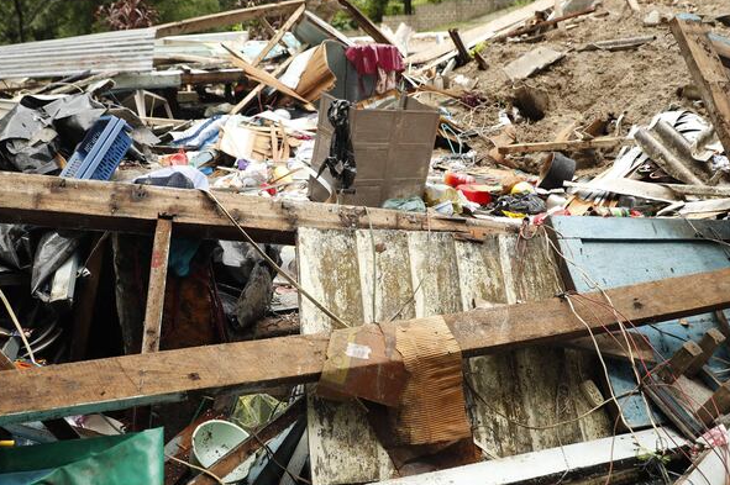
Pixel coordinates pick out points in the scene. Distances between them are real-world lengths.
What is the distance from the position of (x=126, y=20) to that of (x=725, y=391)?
13.6m

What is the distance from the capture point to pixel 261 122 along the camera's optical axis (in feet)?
24.1

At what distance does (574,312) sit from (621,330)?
214 mm

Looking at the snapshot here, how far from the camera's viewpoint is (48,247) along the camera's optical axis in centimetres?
304

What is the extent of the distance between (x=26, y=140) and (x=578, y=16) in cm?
1017

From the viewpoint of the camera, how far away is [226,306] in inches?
137

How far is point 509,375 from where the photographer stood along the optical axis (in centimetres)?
265

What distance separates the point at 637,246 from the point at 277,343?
6.82ft

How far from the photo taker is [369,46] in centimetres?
782

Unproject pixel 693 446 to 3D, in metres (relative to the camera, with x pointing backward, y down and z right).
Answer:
(-2.34, 0.84, 1.35)

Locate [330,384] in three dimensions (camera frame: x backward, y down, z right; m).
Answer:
(-2.17, 0.54, -0.13)

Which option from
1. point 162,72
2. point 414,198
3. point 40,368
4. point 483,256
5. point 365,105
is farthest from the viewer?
point 162,72

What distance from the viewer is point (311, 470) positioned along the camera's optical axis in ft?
7.37

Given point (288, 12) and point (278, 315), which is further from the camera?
point (288, 12)

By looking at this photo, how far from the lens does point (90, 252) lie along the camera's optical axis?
312cm

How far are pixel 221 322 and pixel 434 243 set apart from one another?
1.32 m

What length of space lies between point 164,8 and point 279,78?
17.8 metres

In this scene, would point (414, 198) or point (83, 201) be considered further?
point (414, 198)

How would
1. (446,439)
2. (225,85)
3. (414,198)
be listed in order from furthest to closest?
(225,85) > (414,198) > (446,439)

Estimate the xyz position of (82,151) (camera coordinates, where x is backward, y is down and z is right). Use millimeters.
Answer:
(-4042, -657, -2033)

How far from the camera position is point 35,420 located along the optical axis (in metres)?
1.86

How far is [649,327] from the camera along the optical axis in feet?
9.34

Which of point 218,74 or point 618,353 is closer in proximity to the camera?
point 618,353
